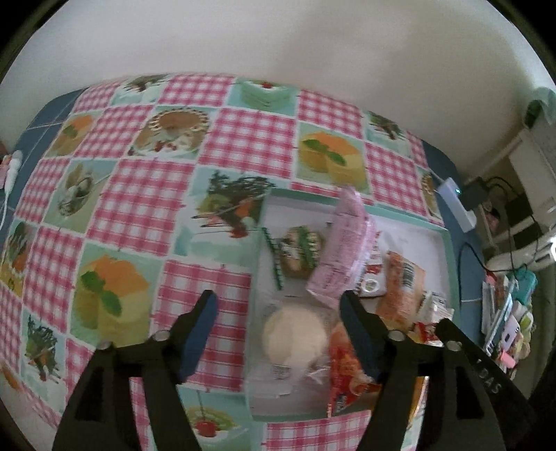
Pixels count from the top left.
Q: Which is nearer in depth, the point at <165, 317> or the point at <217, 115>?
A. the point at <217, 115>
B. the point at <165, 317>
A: B
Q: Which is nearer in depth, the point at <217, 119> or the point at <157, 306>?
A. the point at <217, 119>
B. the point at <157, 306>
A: B
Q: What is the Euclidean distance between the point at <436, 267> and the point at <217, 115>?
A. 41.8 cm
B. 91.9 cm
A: A
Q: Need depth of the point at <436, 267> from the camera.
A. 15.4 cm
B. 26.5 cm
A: B
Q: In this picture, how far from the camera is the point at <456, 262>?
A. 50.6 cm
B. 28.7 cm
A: B
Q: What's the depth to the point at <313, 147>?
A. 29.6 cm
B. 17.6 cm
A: A
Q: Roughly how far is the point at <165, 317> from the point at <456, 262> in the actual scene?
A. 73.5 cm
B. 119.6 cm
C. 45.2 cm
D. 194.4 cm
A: C
